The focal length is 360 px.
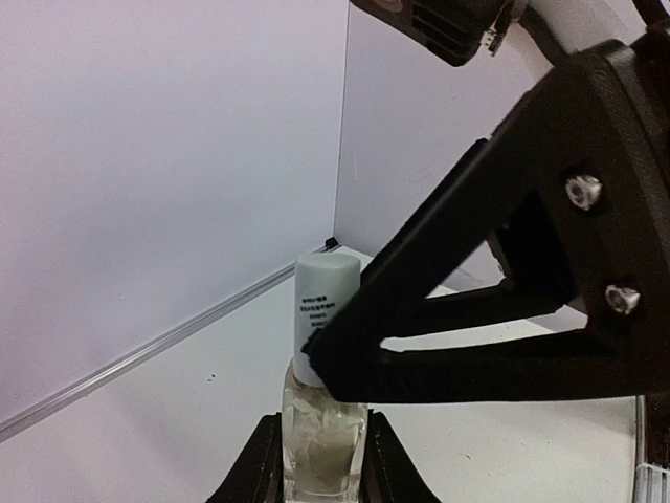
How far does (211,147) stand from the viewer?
20.74 inches

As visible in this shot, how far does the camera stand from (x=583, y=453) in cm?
34.3

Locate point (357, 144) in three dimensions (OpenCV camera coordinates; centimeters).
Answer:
(7.0, -22.4, 77.1)

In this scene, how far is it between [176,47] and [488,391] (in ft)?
1.703

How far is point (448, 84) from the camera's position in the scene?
597 millimetres

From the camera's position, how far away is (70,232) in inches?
14.96

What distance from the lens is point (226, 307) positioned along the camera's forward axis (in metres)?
0.628

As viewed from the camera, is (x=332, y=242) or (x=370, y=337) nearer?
(x=370, y=337)

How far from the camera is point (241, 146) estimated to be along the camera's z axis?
57.4 centimetres

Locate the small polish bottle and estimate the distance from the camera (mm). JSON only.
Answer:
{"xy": [322, 441], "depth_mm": 72}

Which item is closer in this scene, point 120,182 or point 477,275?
point 120,182

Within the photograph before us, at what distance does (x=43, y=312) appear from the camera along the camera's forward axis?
1.218 ft

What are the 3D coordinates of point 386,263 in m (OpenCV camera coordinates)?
(0.011, 0.004, 0.066)

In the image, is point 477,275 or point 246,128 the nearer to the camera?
point 246,128

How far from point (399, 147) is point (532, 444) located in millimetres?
593

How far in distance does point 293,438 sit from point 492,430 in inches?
17.72

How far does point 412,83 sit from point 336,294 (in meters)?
0.675

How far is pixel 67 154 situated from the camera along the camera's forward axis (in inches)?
13.64
